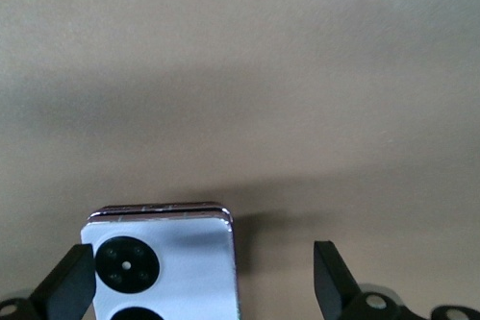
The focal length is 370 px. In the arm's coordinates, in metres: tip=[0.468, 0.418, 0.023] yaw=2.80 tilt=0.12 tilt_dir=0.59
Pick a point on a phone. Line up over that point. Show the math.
Phone: pixel (164, 276)
Going straight down, the gripper lands at: (206, 240)
Gap right in the image ~ -0.020 m
Gap up in the image ~ -0.020 m
Image right, in the arm's axes = (cos(yaw), sin(yaw)) = (cos(2.80), sin(2.80)) = (-0.942, 0.335)
Image up, in the arm's axes = (-sin(yaw), cos(yaw)) = (-0.335, -0.942)
Move = gap right * image right + gap up * image up = -0.020 * (-0.942, 0.335) + (-0.020) * (-0.335, -0.942) = (0.026, 0.012) m
New position = tip + move = (0.468, 0.418) + (0.026, 0.012) = (0.494, 0.430) m
Distance to move = sqrt(0.026**2 + 0.012**2) = 0.029 m
Already lined up (within 0.02 m)? 0.029 >= 0.02, so no
